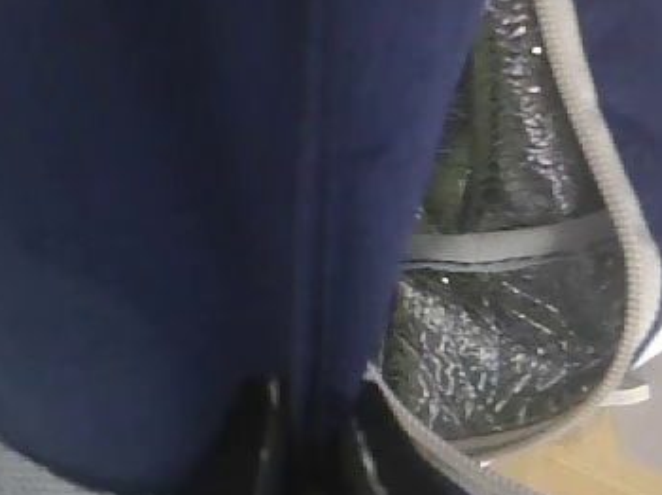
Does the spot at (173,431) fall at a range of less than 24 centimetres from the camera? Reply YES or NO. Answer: YES
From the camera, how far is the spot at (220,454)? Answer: The depth is 9.6 centimetres.
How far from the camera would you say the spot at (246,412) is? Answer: I'd say 10.5 centimetres.
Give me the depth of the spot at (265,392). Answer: About 11.1 centimetres from the camera.
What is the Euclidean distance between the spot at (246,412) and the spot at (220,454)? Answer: Straight line: 1.0 centimetres.
